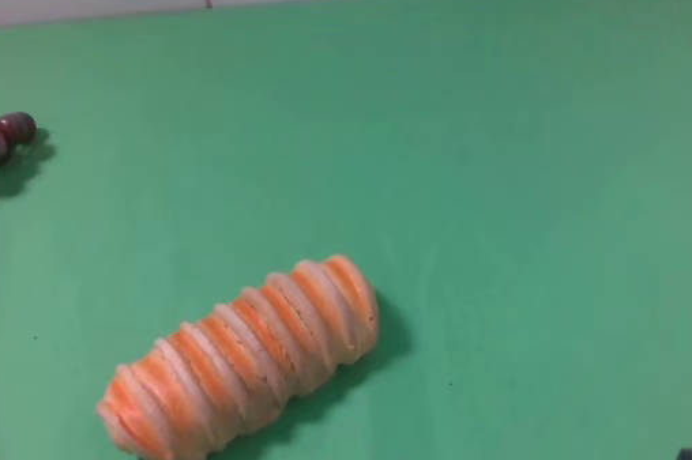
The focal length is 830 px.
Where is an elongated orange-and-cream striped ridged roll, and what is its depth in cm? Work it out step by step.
Position in the image: (240, 362)
Opposite edges: (111, 439), (372, 291)
Span in the image = √((372 − 111)² + (439 − 291)²) = 300 px
Actual span ≈ 14.1 cm
Distance = focal length × actual span ÷ span in the image = 830 × 14.1 ÷ 300 = 39.0 cm
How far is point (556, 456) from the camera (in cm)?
38.9
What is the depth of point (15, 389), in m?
0.434
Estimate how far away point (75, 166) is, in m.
0.548
